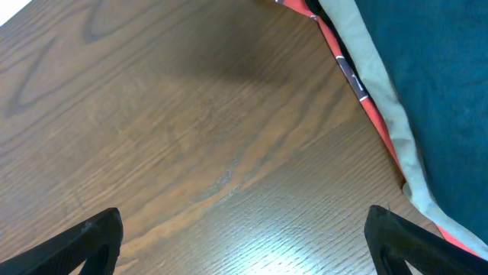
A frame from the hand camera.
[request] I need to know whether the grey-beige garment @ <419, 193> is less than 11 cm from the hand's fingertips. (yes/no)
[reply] No
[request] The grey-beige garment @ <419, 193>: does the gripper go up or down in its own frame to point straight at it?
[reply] The gripper should go down.
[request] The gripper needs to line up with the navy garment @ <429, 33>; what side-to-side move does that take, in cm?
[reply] Estimate: 14.5 cm to the right.
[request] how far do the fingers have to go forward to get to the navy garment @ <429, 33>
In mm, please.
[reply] Approximately 135 mm.
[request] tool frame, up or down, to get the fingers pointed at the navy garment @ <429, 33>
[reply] The gripper should go up.
